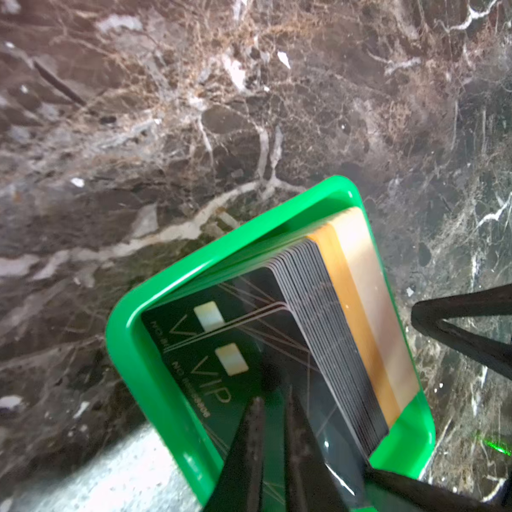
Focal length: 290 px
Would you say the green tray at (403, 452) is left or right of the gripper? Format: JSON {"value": "right"}
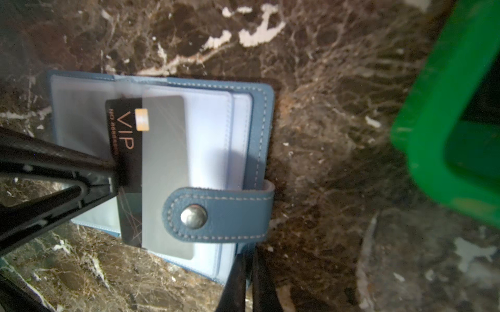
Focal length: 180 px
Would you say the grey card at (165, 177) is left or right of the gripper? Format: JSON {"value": "left"}
